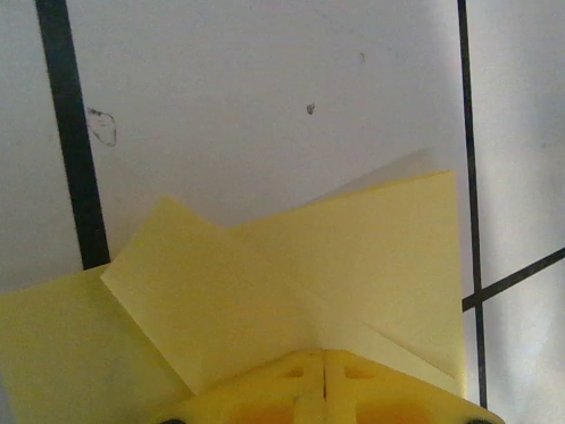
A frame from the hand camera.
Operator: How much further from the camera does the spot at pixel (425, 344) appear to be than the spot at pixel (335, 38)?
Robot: about 2.1 centimetres
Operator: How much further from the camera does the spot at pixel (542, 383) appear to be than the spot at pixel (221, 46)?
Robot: about 7.7 centimetres
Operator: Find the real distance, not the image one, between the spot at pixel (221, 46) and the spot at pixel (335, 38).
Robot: about 2.7 centimetres
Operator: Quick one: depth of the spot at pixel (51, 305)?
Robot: about 6.7 centimetres
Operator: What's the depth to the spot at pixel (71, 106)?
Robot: about 6.7 centimetres
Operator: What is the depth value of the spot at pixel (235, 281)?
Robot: about 8.2 centimetres
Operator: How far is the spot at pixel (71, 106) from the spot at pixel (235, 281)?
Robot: about 3.9 centimetres
